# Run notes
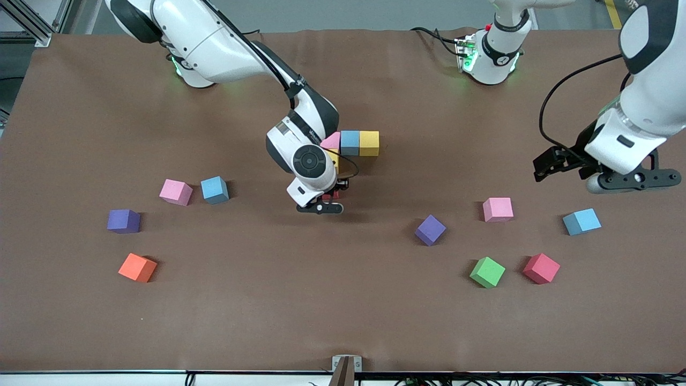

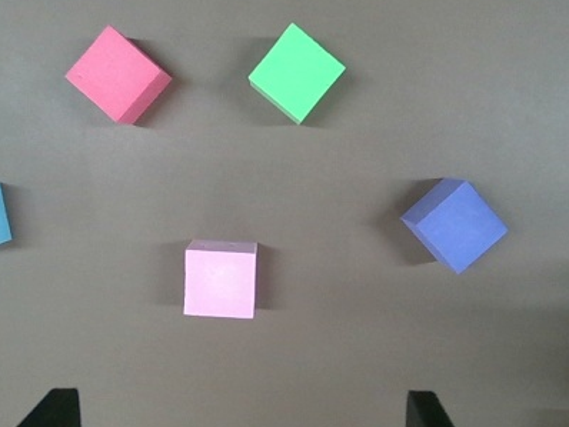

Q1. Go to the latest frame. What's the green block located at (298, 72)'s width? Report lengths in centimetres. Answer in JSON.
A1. {"result_cm": 6.1}

